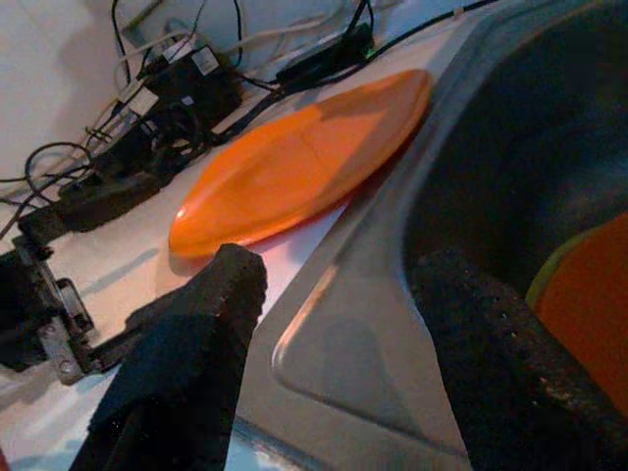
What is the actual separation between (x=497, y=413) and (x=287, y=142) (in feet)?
1.114

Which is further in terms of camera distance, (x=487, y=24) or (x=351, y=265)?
(x=487, y=24)

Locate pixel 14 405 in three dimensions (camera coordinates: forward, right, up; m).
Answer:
(0.252, -0.197, -0.117)

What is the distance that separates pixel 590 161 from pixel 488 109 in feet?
0.411

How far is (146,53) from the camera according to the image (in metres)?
0.701

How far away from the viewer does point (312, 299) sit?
0.181m

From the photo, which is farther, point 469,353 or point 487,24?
point 487,24

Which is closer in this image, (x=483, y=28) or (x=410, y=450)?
(x=410, y=450)

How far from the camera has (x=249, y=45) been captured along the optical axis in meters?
0.625

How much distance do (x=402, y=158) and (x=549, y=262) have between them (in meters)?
0.152

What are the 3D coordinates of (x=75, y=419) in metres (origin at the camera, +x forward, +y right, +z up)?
(0.207, -0.130, -0.104)

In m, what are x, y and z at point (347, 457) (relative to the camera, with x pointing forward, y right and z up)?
(0.115, 0.010, -0.069)

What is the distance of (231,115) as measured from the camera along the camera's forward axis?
2.134 ft

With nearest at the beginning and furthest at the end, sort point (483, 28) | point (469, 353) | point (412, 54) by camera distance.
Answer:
point (469, 353)
point (483, 28)
point (412, 54)

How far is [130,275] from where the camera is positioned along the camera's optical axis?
0.336 m

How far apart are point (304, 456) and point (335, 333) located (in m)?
0.048

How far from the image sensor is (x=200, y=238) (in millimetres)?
301

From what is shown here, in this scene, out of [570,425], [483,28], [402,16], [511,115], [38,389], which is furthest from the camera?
[402,16]

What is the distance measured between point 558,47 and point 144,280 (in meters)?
0.384

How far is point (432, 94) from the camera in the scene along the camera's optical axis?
0.306m

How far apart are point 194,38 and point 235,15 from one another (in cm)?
8.7

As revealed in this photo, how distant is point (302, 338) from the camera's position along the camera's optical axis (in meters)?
0.165

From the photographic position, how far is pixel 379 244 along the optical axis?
0.193m
